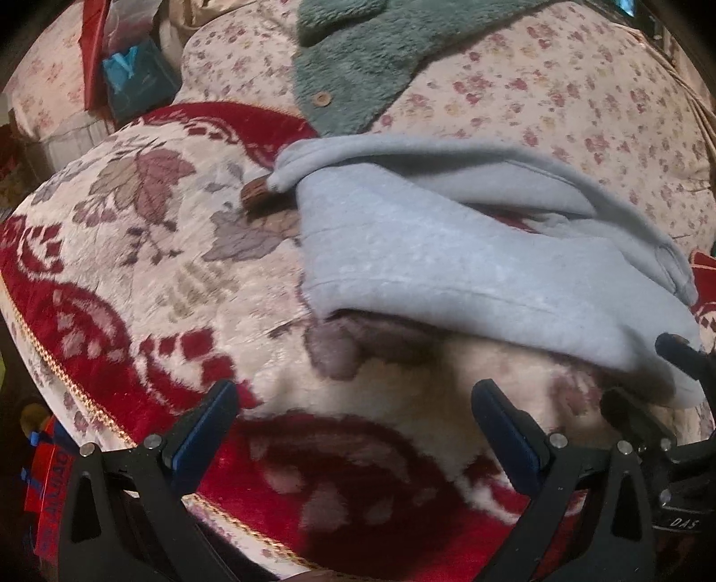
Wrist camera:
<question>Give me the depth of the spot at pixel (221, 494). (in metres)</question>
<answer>around 0.120 metres</answer>
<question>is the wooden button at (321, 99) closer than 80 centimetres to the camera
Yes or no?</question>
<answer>yes</answer>
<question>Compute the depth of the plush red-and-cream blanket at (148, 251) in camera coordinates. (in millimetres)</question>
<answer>around 237 millimetres</answer>
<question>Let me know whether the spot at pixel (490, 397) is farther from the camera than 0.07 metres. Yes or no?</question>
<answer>yes</answer>
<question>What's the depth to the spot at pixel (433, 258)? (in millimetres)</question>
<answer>around 153 millimetres</answer>
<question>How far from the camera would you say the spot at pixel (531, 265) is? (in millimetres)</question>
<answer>around 239 millimetres</answer>
